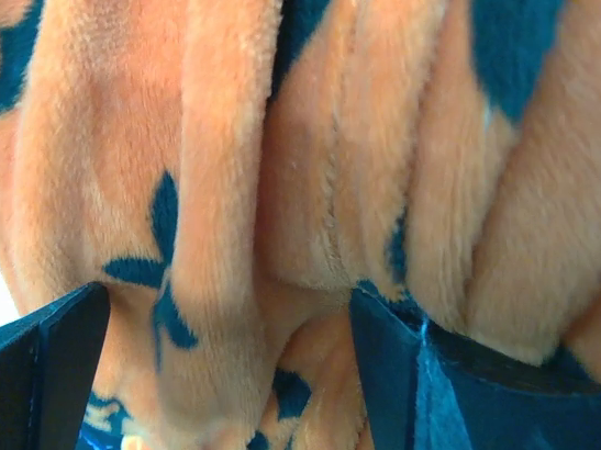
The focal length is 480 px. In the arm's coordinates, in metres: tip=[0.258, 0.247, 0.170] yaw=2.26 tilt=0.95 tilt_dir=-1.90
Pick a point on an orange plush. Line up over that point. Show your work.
Orange plush: pixel (476, 139)
Spot straight below the gripper: (227, 293)
Offset right in the image ≈ 0.073 m
Offset up in the image ≈ 0.042 m
Image right, in the arm's axes = (cos(yaw), sin(yaw)) = (cos(2.26), sin(2.26)) = (-0.636, 0.772)
Image up, in the arm's axes = (-sin(yaw), cos(yaw)) = (-0.772, -0.636)
Move = offset right × image right + offset up × image up = 0.073 × (-0.636, 0.772) + 0.042 × (-0.772, -0.636) = (-0.079, 0.030) m
Goal = tip + move = (0.258, 0.247) + (-0.079, 0.030) = (0.179, 0.277) m
Distance to move = √((-0.079)² + 0.030²) = 0.085 m
Lined up before the move (within 0.02 m)? 0.085 ≥ 0.02, so no
